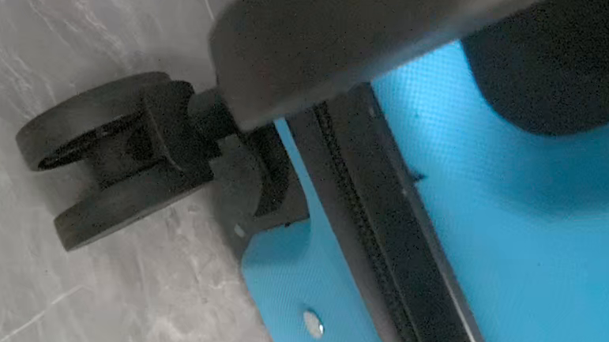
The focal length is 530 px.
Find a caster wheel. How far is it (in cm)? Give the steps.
Pixel: (60, 137)
Endpoints: (21, 154), (141, 96)
Apparent span = √((141 - 21)² + (154 - 96)²) = 133 px
Actual span ≈ 4.3 cm
Depth = focal length × actual span / apparent span = 530 × 4.3 / 133 = 17.1 cm
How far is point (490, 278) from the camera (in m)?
0.111
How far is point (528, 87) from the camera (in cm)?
9.9
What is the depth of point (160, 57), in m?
0.243
